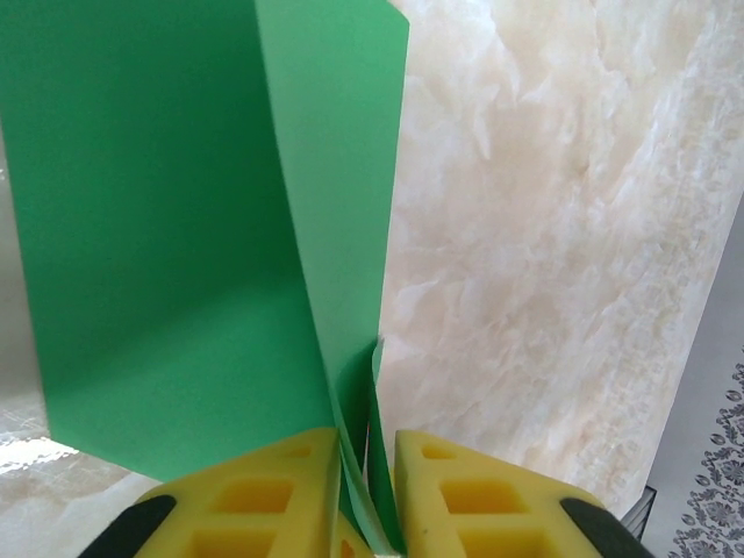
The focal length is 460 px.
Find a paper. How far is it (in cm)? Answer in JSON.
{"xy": [202, 313], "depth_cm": 11.2}
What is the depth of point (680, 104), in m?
0.287
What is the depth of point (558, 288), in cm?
24.3
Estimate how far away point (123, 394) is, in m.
0.105
